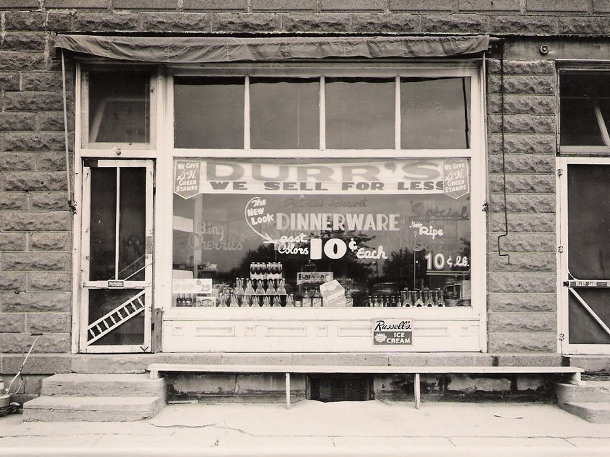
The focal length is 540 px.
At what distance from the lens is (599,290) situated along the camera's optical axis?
7.53 meters

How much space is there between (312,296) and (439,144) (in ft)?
9.09

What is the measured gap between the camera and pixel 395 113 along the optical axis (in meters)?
7.58

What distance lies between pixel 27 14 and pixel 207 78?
248 centimetres

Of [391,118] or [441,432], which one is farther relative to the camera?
[391,118]

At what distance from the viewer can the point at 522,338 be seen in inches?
287

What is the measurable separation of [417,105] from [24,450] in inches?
250

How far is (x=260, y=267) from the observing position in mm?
7602

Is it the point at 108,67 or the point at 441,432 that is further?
the point at 108,67

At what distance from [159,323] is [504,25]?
20.3 feet

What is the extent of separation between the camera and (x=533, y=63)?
292 inches

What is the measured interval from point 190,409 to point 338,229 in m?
3.09

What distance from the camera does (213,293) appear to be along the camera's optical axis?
753 cm

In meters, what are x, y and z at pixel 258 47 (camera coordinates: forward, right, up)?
(7.04, -0.61, 2.37)

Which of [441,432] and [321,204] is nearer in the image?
[441,432]

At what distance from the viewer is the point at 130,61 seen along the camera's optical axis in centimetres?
718

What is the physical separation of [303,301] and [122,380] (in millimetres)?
2585

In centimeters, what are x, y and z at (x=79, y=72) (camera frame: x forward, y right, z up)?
(725, -304, 212)

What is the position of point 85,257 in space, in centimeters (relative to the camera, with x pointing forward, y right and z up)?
(723, -296, -39)

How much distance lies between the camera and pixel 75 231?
7.18m

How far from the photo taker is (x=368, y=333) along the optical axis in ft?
24.1
